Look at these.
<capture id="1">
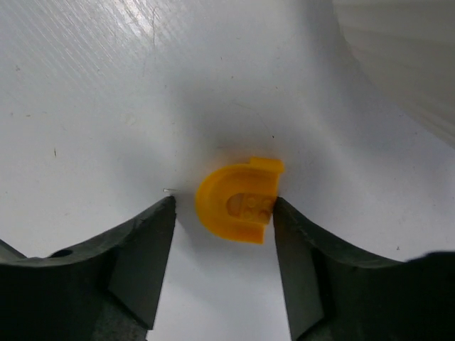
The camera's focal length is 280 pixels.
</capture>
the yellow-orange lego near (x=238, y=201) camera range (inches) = 5.6
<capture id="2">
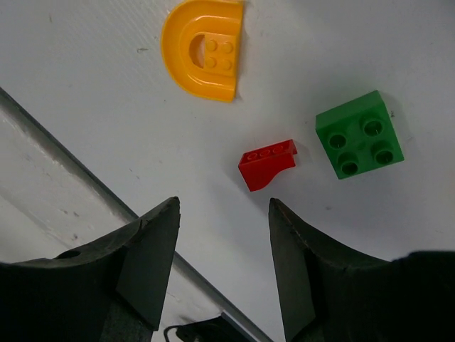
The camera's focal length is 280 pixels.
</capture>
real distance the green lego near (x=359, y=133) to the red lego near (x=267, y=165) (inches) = 2.0
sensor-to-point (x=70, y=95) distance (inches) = 7.3
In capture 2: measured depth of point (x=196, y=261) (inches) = 9.7
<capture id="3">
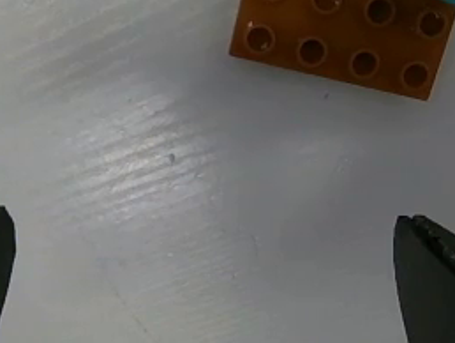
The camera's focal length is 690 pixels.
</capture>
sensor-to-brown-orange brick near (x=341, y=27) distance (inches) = 8.1
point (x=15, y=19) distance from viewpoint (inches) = 8.4
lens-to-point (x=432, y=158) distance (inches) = 9.0
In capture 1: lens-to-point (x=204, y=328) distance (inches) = 8.2
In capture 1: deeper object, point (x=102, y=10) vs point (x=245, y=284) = point (x=245, y=284)
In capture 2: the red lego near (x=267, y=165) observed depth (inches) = 6.2
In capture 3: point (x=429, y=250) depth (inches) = 5.0
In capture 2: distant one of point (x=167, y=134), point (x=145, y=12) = point (x=167, y=134)
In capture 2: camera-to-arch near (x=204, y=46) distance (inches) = 5.4
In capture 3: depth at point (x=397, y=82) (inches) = 8.3
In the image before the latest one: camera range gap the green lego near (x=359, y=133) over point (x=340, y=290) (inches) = 3.2
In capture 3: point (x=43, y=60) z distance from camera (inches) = 8.6
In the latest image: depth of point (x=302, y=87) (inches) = 8.6
